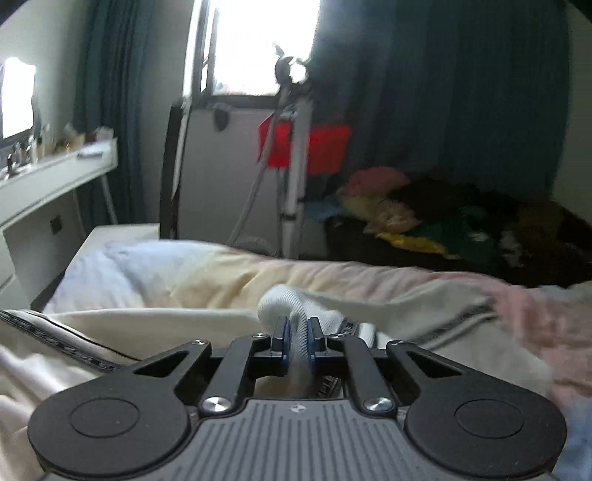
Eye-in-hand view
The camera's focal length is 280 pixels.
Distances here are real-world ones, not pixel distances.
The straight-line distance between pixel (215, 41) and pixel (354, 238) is 134 cm.
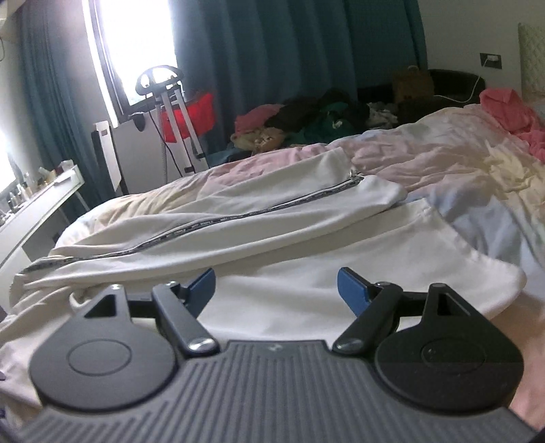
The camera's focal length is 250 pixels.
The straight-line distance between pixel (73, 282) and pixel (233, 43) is 148 cm.
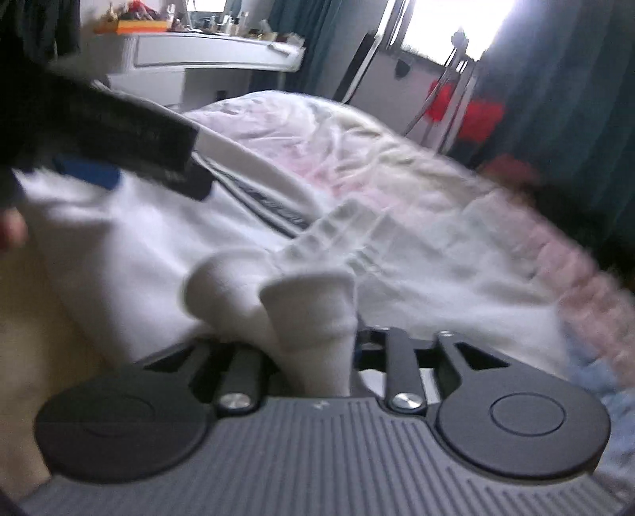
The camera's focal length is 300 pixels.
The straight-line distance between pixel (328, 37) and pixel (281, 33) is 34 cm.
